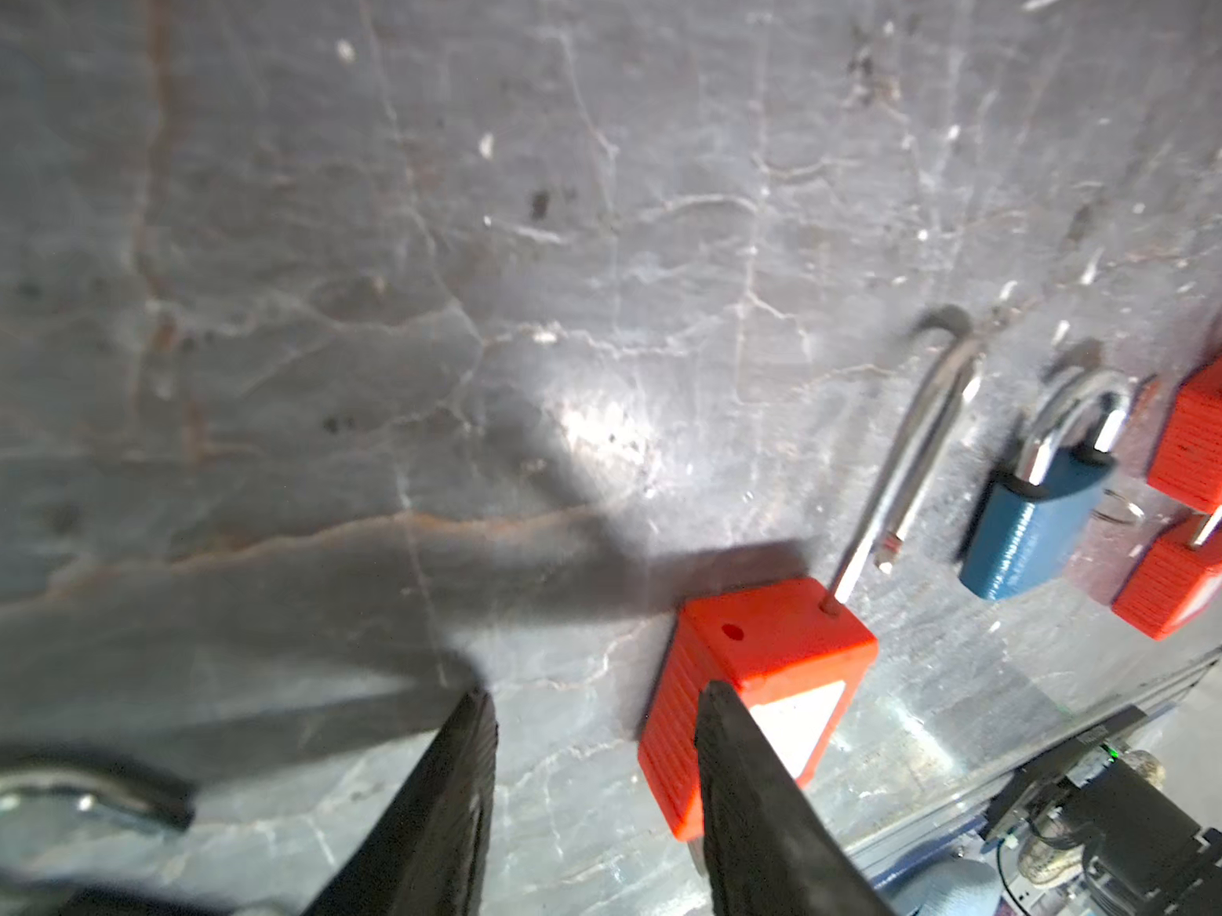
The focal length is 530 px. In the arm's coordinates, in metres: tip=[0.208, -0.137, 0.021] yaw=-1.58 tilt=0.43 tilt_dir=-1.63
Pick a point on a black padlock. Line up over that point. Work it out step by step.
Black padlock: at (8, 797)
Going straight down, the gripper lands at: (566, 669)
Gap right in the picture ≈ -0.077 m
Gap up in the picture ≈ 0.016 m (measured parallel to the ground, though from here the point appears below the landing spot)
Picture right, in the arm's axes = (cos(yaw), sin(yaw)) = (cos(-1.58), sin(-1.58)) = (-0.009, -1.000)
Picture up, in the arm's axes = (-sin(yaw), cos(yaw)) = (1.000, -0.009)
Move = gap right × picture right + gap up × picture up = -0.077 × (-0.009, -1.000) + 0.016 × (1.000, -0.009) = (0.017, 0.077) m
Target = tip + move = (0.208, -0.137) + (0.017, 0.077) = (0.225, -0.060) m
Distance to move = √(0.017² + 0.077²) = 0.079 m
Lined up to begin with (within 0.02 m)? 0.079 ≥ 0.02, so no
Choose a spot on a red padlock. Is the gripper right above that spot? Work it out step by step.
Red padlock: at (765, 652)
Going straight down, the gripper lands at: (566, 669)
Gap right in the picture ≈ 0.035 m
Gap up in the picture ≈ 0.004 m
Picture right, in the arm's axes = (cos(yaw), sin(yaw)) = (cos(-1.58), sin(-1.58)) = (-0.009, -1.000)
Picture up, in the arm's axes = (-sin(yaw), cos(yaw)) = (1.000, -0.009)
Move = gap right × picture right + gap up × picture up = 0.035 × (-0.009, -1.000) + 0.004 × (1.000, -0.009) = (0.004, -0.035) m
Target = tip + move = (0.208, -0.137) + (0.004, -0.035) = (0.212, -0.172) m
Distance to move = √(0.004² + (-0.035)²) = 0.035 m
Lined up (within 0.02 m)? 0.035 ≥ 0.02, so no
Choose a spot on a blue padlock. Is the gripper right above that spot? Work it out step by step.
Blue padlock: at (1026, 528)
Going straight down, the gripper lands at: (566, 669)
Gap right in the picture ≈ 0.122 m
Gap up in the picture ≈ 0.002 m
Picture right, in the arm's axes = (cos(yaw), sin(yaw)) = (cos(-1.58), sin(-1.58)) = (-0.009, -1.000)
Picture up, in the arm's axes = (-sin(yaw), cos(yaw)) = (1.000, -0.009)
Move = gap right × picture right + gap up × picture up = 0.122 × (-0.009, -1.000) + 0.002 × (1.000, -0.009) = (0.001, -0.122) m
Target = tip + move = (0.208, -0.137) + (0.001, -0.122) = (0.209, -0.259) m
Distance to move = √(0.001² + (-0.122)²) = 0.122 m
Lined up (within 0.02 m)? 0.122 ≥ 0.02, so no
